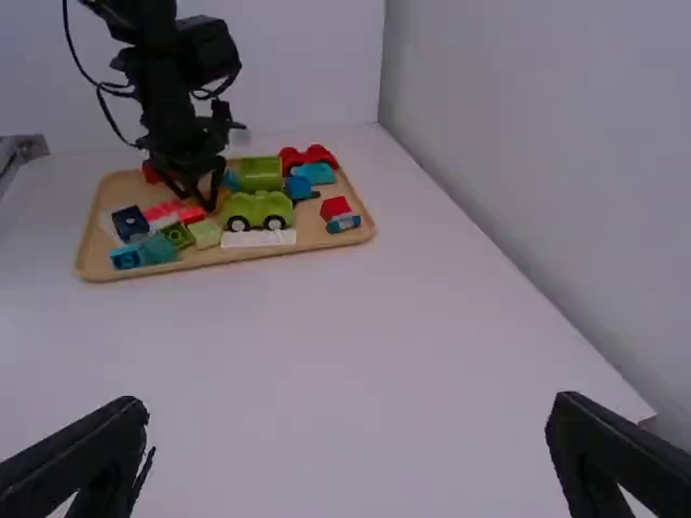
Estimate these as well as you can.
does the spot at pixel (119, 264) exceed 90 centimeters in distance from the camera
No
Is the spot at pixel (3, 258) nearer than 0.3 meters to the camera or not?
No
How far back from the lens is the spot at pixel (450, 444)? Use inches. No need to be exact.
Roughly 14 inches.
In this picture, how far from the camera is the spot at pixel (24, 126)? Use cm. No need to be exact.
Looks like 70 centimeters.
